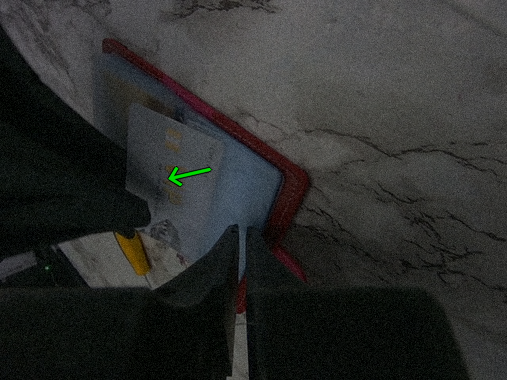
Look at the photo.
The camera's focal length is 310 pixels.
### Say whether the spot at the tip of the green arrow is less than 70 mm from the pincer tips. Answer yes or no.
yes

